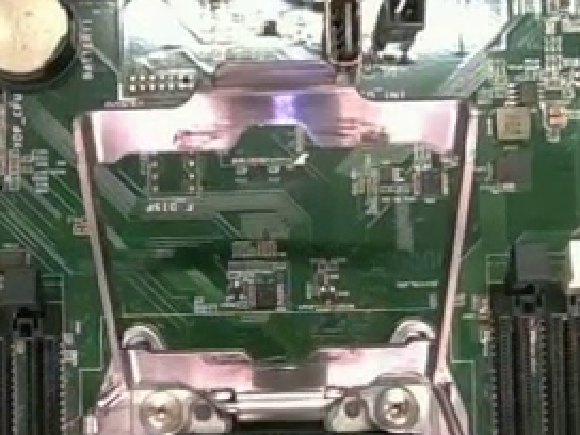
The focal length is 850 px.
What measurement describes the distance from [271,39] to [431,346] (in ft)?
0.232

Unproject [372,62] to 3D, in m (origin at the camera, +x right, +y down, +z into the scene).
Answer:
(0.017, -0.032, 0.178)

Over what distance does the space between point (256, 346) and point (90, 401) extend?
3.5 centimetres

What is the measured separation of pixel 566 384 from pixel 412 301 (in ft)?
0.113

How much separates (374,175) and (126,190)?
0.051 m

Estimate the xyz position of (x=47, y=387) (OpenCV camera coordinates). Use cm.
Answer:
(-4.9, 3.4, 16.6)

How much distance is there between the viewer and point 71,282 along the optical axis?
17.1cm

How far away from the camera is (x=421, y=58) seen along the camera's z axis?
17.9cm

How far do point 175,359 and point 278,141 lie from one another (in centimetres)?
4.9

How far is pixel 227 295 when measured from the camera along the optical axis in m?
0.172

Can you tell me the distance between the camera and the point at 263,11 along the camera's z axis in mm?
179

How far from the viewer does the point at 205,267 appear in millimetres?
172

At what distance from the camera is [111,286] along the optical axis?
16.8cm

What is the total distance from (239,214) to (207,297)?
1.8 centimetres

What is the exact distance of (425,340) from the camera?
168 millimetres

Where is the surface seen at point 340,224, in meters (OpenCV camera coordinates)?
(0.010, 0.002, 0.174)

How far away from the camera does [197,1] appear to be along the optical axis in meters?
0.179

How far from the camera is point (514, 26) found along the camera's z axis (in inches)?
7.09
